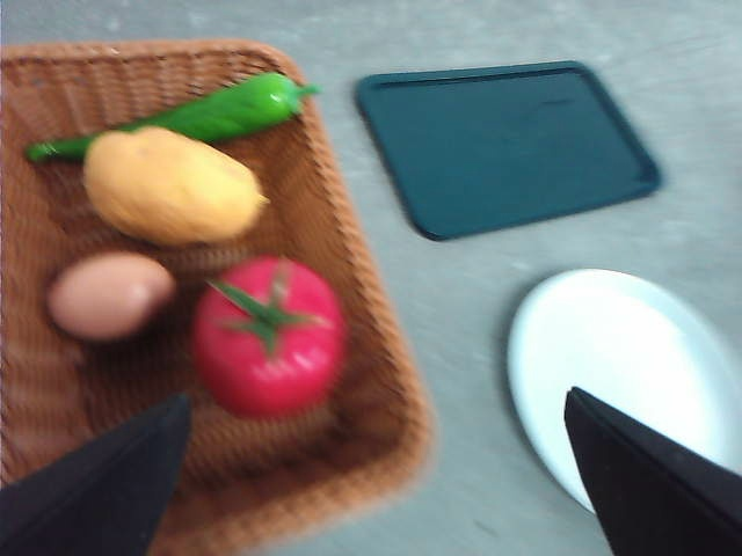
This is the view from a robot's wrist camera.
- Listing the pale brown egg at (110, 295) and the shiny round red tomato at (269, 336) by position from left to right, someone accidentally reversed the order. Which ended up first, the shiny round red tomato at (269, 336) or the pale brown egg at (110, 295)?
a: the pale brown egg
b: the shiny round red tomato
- b
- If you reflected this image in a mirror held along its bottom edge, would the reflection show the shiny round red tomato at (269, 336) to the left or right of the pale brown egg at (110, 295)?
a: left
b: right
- b
